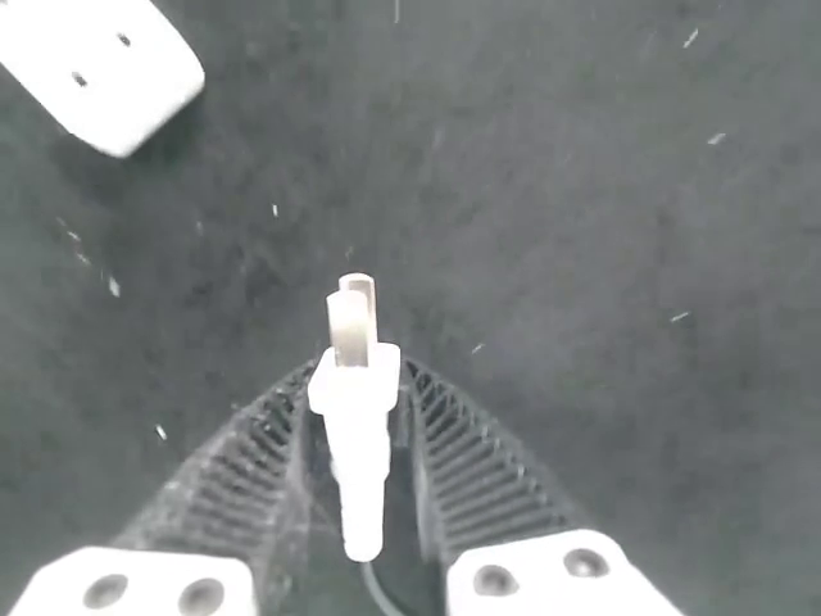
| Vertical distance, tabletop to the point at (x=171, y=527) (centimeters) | 6.2 |
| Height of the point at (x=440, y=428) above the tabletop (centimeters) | 4.2 |
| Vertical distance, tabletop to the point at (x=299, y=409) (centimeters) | 3.6 |
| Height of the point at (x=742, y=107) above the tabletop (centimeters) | 0.0 |
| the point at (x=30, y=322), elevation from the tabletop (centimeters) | 0.0 |
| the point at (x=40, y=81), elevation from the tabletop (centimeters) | 2.0 |
